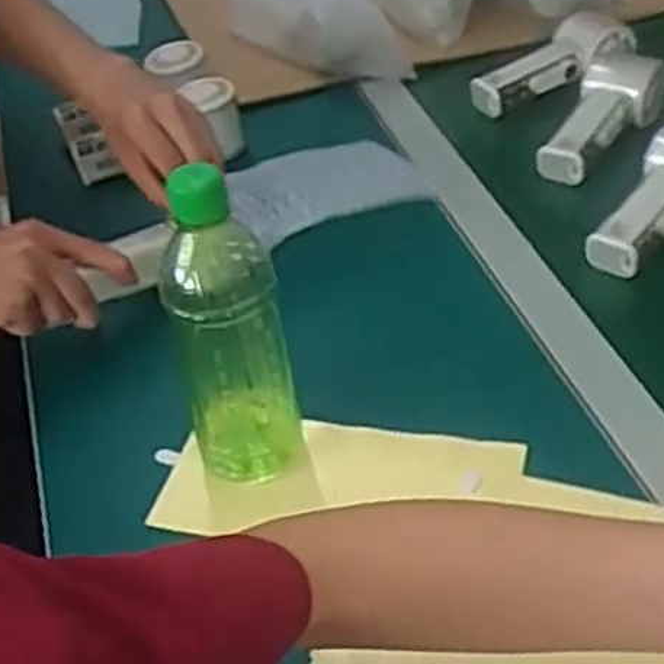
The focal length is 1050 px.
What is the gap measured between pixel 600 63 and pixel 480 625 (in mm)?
681

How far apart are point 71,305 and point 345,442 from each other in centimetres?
21.6

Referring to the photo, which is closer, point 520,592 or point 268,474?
point 520,592

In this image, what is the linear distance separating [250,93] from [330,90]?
0.383ft

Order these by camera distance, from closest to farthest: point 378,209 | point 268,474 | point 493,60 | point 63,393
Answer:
point 268,474, point 63,393, point 378,209, point 493,60

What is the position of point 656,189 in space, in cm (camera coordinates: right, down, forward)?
(24.7, -10.8, 81.6)

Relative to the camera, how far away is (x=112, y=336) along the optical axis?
748 mm

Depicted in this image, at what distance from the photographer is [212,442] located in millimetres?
656

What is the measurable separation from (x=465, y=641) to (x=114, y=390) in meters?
0.368

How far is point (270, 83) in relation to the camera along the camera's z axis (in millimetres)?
1111

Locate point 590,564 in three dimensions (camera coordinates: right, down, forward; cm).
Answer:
(9.9, 8.9, 39.8)

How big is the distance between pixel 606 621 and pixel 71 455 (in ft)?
1.335

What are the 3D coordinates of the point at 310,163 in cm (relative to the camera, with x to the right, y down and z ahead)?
(-1.8, -13.6, 86.6)

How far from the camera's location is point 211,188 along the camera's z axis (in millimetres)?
554

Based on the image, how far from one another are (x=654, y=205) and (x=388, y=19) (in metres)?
0.399

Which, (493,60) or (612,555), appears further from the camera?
(493,60)

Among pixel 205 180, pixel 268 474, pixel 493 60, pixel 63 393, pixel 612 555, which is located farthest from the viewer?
pixel 493 60

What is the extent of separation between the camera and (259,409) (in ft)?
2.227

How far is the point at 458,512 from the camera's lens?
16.62 inches

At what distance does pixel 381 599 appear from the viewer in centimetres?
42.8

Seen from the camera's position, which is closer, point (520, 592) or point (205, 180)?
point (520, 592)

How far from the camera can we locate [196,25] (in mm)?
1214

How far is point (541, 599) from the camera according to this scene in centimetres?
40.8
